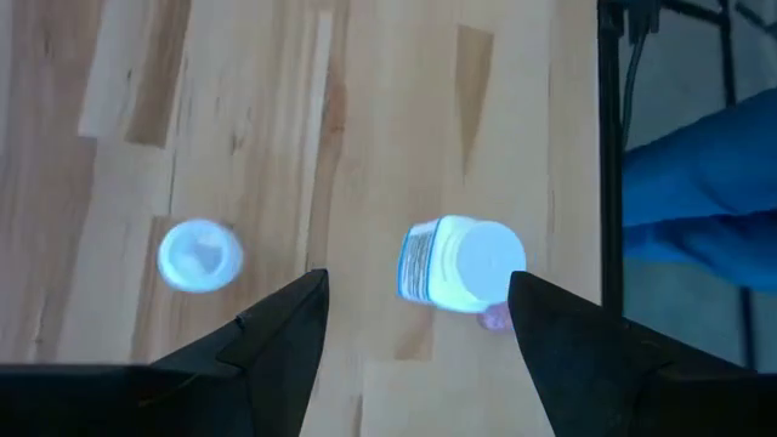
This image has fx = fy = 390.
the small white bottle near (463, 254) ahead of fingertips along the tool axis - 8 centimeters.
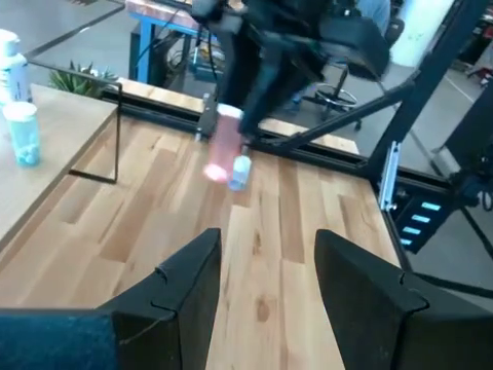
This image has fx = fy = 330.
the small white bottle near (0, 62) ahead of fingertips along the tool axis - 30 centimeters.
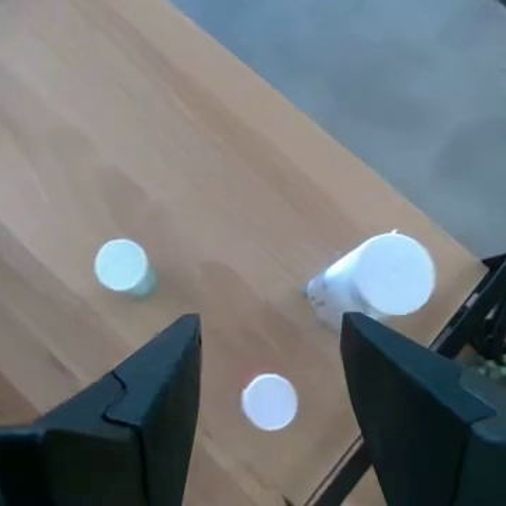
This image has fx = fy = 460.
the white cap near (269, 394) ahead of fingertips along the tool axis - 9 centimeters.
